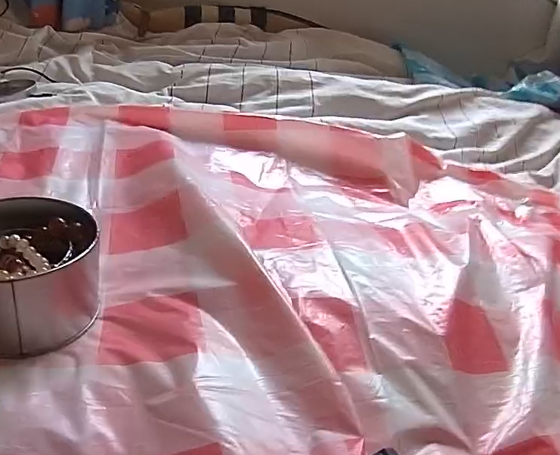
Is the spot at pixel <37, 62> at less than 0.9m from the camera? Return a boolean. -> True
In the actual world, the spot at pixel <558, 445> is how far from the spot at pixel <481, 164>? -> 0.550m.
Is the spot at pixel <481, 164> or is the spot at pixel <124, 10> the farther one from the camera? -> The spot at pixel <124, 10>.
What's the depth of the spot at pixel <519, 91> in this frame? -> 0.938m.
Report the depth value at the spot at pixel <558, 445>. -> 0.218m.
